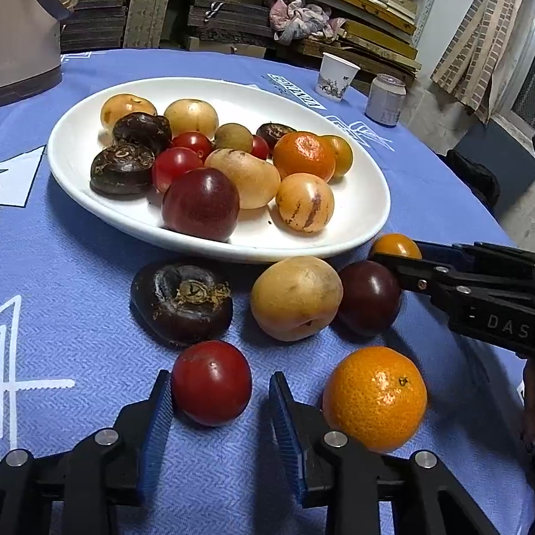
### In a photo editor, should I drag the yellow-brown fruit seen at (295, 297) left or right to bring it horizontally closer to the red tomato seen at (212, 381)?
left

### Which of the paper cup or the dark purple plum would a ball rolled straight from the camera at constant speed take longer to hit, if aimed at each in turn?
the paper cup

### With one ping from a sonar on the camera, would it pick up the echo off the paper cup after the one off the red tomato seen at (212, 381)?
yes

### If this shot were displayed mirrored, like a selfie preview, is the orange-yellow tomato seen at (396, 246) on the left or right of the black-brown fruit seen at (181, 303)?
left

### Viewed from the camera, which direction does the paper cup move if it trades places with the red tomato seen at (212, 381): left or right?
left

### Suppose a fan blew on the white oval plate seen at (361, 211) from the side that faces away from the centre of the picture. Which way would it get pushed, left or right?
left

